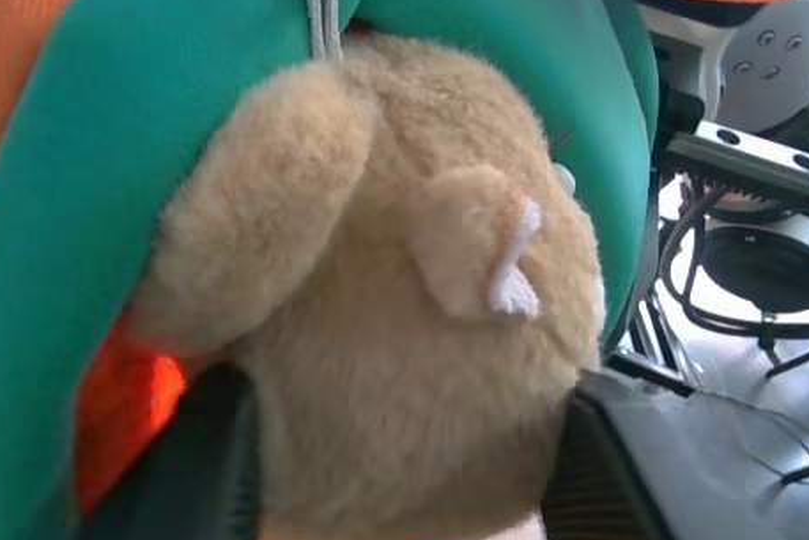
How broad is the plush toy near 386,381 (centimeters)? 5.1cm.
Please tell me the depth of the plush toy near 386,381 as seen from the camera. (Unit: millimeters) 86mm.
